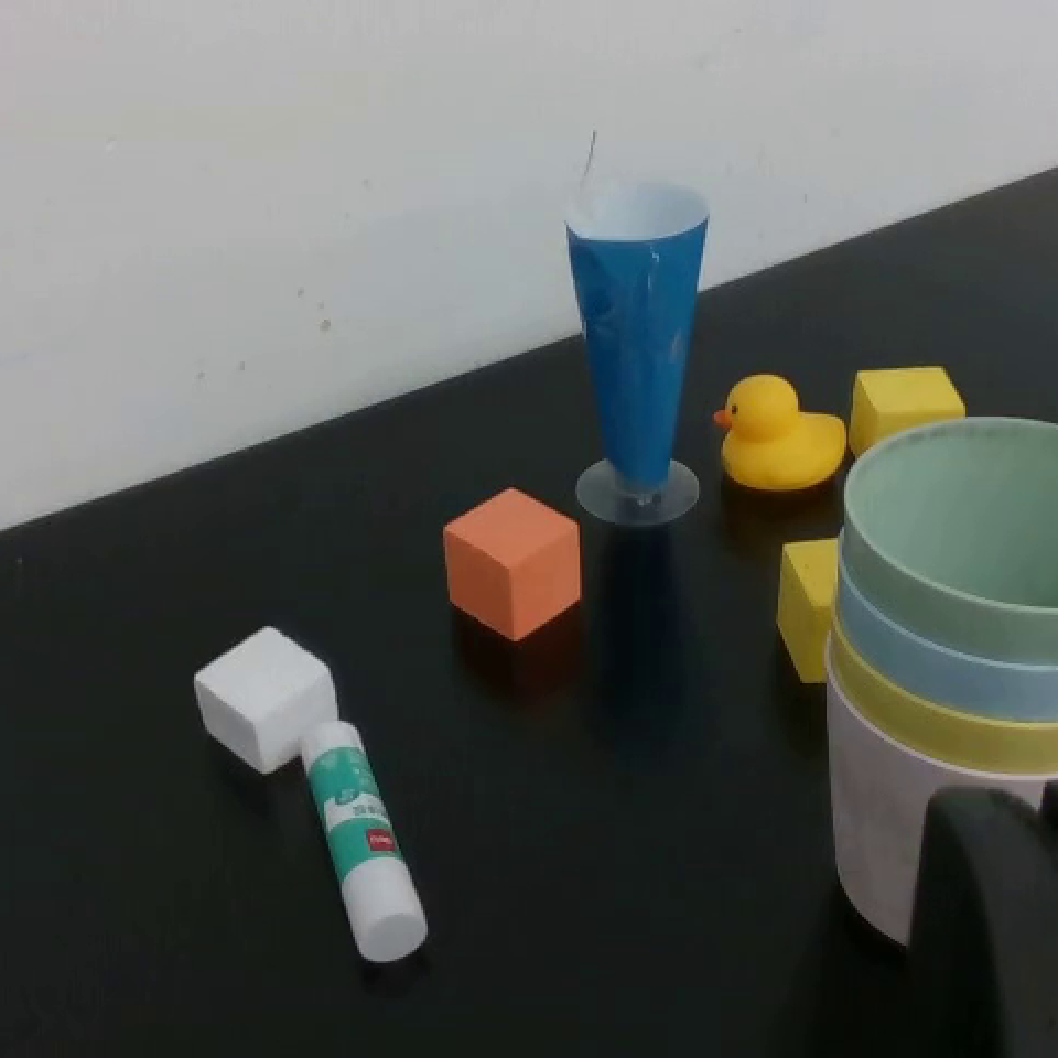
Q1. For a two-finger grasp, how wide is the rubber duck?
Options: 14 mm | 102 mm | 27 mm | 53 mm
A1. 53 mm

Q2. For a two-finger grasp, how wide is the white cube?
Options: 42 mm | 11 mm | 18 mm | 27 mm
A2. 42 mm

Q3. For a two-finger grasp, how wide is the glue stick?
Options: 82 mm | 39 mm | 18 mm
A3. 18 mm

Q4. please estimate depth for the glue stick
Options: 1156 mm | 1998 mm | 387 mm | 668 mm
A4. 387 mm

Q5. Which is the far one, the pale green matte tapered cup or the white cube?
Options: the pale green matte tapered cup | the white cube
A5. the white cube

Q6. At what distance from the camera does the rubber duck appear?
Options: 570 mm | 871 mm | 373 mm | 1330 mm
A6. 570 mm

